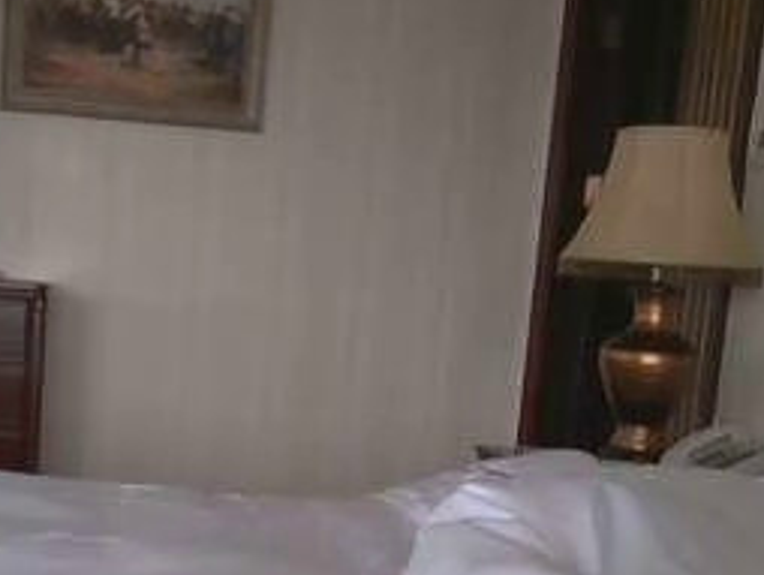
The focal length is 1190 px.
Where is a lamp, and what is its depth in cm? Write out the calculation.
Pixel: (666, 215)
Edges: (603, 383), (720, 129)
Size in the image = sqrt((720 - 603)**2 + (383 - 129)**2) = 280 px
Actual size ~ 58.9 cm
Distance = focal length * actual size / size in the image = 1190 * 58.9 / 280 = 250.3 cm
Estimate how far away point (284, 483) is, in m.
3.891
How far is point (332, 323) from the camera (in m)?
3.839
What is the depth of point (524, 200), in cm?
386.8
